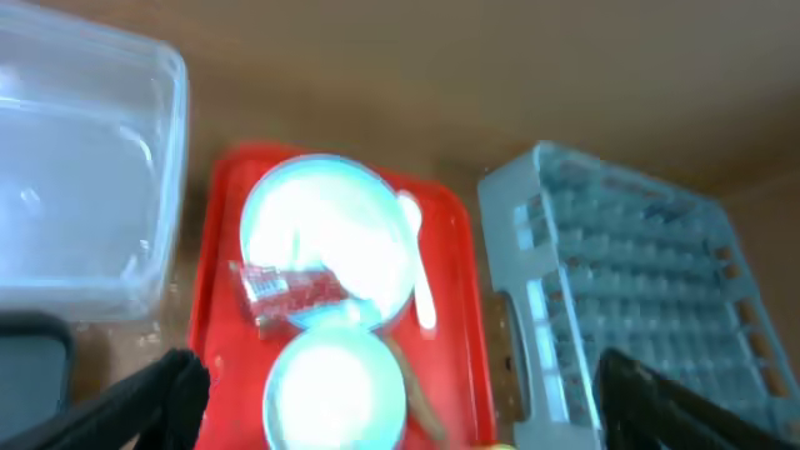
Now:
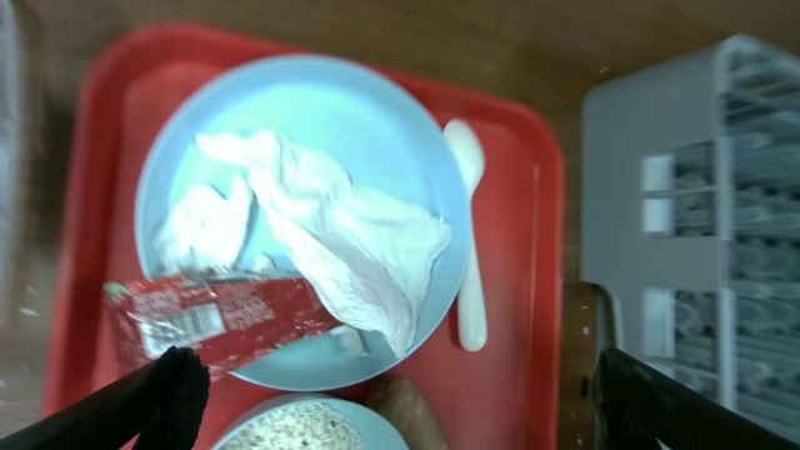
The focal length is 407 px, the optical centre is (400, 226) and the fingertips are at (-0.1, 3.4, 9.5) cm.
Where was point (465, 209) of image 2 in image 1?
[414, 240]
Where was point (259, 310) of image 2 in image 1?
[306, 283]
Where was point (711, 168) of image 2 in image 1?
[542, 207]
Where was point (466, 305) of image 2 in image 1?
[421, 300]
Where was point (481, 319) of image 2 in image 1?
[431, 309]
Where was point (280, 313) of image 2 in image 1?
[317, 286]
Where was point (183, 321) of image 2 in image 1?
[267, 284]
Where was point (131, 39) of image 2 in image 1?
[232, 149]
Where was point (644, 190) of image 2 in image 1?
[515, 226]
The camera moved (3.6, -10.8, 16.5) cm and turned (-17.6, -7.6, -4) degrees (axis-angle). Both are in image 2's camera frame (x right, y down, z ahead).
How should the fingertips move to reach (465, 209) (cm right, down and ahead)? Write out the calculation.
Match in image 1: (414, 240)
Lens distortion: small
Without the rotation = (414, 240) rotated by (17.6, 7.6, 4) degrees = (474, 114)
Disparity in y = 114 − 209 = -95 px
Pixels from centre = 114 − 226 = -112 px
Depth = (focal length × move down − pixels from centre × move ahead) ÷ disparity = (407 × (-10.8) − (-112) × 16.5) ÷ (-95) = (-4395.6 − (-1848)) ÷ (-95) = -2547.6 ÷ (-95) = 26.8 cm
Right of the camera = (x − centre x) × depth ÷ focal length = (465 − 400) × 26.8 ÷ 407 = 4.3 cm
Down from the camera = (y − centre y) × depth ÷ focal length = (209 − 226) × 26.8 ÷ 407 = -1.1 cm
Offset = (right, down, depth) − fingertips = (4.3, -1.1, 26.8) − (-0.1, 3.4, 9.5) = (4.4, -4.5, 17.3) cm
Between the fingers? no
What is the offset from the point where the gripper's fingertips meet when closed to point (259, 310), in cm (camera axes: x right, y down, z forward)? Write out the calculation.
Match in image 1: (306, 283)
Lens distortion: small
Without the rotation = (306, 283) rotated by (17.6, 7.6, 4) degrees = (362, 152)
Disparity in y = 152 − 310 = -158 px
Pixels from centre = 152 − 226 = -74 px
Depth = (focal length × move down − pixels from centre × move ahead) ÷ disparity = (407 × (-10.8) − (-74) × 16.5) ÷ (-158) = (-4395.6 − (-1221)) ÷ (-158) = -3174.6 ÷ (-158) = 20.1 cm
Right of the camera = (x − centre x) × depth ÷ focal length = (259 − 400) × 20.1 ÷ 407 = -7.0 cm
Down from the camera = (y − centre y) × depth ÷ focal length = (310 − 226) × 20.1 ÷ 407 = 4.1 cm
Offset = (right, down, depth) − fingertips = (-7.0, 4.1, 20.1) − (-0.1, 3.4, 9.5) = (-6.9, 0.7, 10.6) cm
Between the fingers? no
